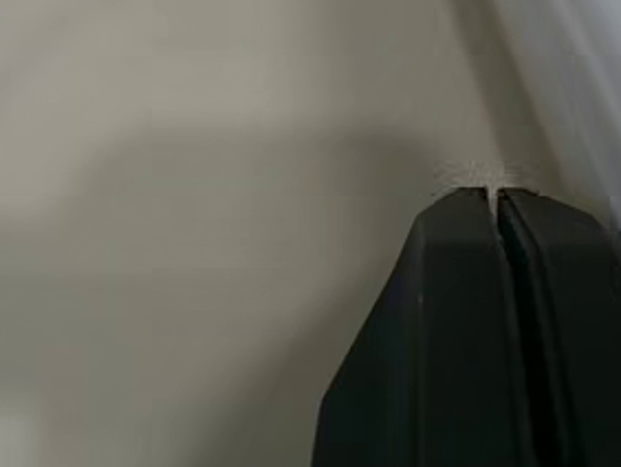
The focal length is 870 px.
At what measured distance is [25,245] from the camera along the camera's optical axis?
11.3 cm

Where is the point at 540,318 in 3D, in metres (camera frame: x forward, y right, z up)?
(0.065, 0.018, -0.006)

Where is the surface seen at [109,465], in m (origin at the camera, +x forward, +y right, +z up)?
(0.095, -0.020, -0.024)

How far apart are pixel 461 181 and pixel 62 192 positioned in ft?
0.168

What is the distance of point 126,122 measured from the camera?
0.122 metres

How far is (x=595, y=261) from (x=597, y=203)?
0.019 meters

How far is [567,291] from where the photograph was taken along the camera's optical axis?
0.065m

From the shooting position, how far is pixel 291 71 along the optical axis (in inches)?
4.90

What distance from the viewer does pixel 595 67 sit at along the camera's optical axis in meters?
0.083

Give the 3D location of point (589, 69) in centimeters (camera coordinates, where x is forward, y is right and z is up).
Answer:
(8.4, 2.8, 1.7)

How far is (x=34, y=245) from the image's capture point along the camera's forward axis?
11.3cm

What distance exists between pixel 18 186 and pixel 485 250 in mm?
71

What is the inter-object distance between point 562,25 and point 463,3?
0.040m

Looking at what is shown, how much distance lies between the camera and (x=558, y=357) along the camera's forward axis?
0.205 feet

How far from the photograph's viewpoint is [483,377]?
0.062 meters

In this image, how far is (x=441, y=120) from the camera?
4.56 inches
